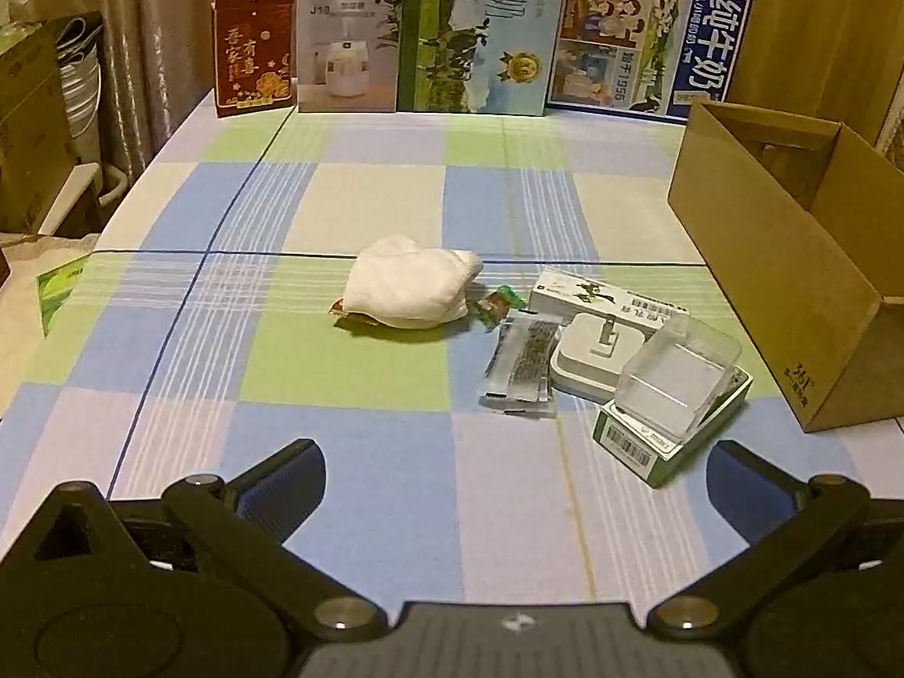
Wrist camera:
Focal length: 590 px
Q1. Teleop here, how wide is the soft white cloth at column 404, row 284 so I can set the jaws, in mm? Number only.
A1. 87

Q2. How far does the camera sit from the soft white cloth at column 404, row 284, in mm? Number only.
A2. 418

